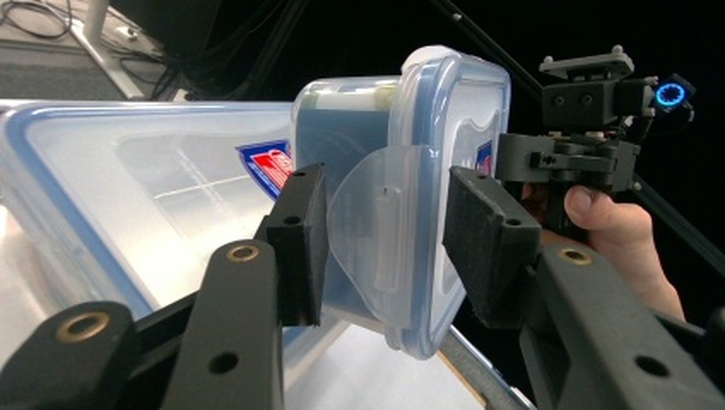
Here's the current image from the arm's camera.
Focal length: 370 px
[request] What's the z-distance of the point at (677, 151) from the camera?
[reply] 106.0 centimetres
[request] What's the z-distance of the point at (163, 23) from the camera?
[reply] 139.8 centimetres
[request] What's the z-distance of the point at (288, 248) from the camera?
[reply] 8.2 centimetres
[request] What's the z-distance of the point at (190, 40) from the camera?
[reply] 142.2 centimetres
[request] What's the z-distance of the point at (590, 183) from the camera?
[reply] 20.7 centimetres
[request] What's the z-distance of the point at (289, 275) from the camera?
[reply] 8.4 centimetres
